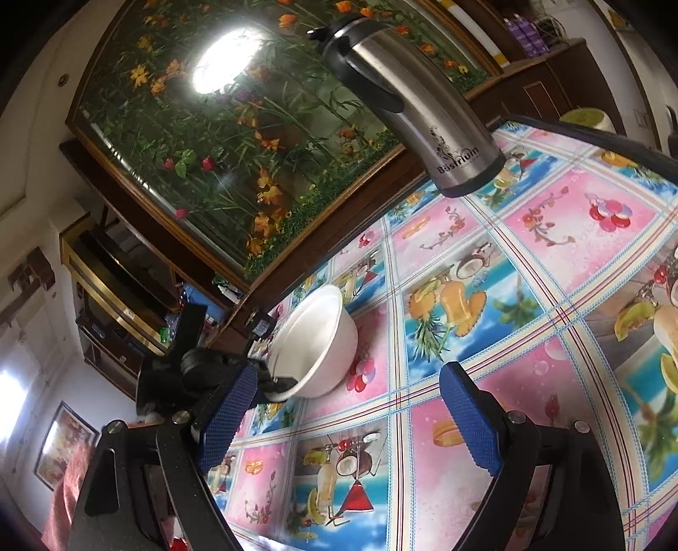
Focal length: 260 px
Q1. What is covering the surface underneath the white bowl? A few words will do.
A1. A colourful fruit-patterned tablecloth

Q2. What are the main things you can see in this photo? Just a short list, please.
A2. Flask, white bowl, patterned tablecloth, floral picture, gripper

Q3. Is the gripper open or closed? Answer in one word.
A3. Open

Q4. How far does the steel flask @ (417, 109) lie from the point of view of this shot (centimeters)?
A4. 26.1 centimeters

